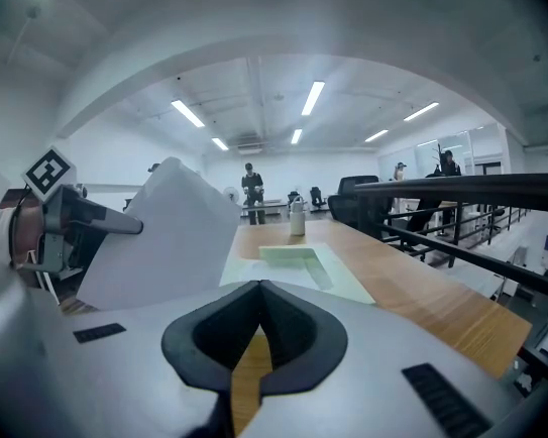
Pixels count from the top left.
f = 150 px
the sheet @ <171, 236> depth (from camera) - 22 centimeters
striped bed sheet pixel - not found
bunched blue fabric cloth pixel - not in view
